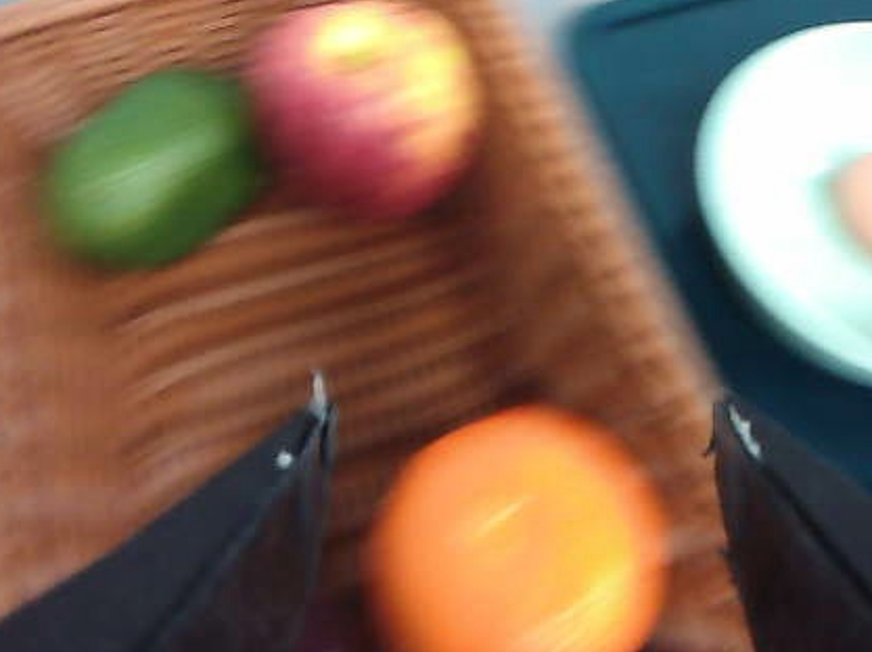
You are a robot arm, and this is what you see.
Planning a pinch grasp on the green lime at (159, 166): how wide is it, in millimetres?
Best guess: 74 millimetres.
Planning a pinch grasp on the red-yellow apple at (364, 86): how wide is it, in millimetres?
Best guess: 75 millimetres.
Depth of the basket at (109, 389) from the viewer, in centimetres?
It's 31.3 centimetres away.
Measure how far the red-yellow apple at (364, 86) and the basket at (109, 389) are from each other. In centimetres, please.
13.1 centimetres
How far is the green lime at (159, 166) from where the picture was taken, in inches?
12.1 inches from the camera.
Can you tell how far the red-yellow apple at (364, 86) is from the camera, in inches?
11.8 inches.
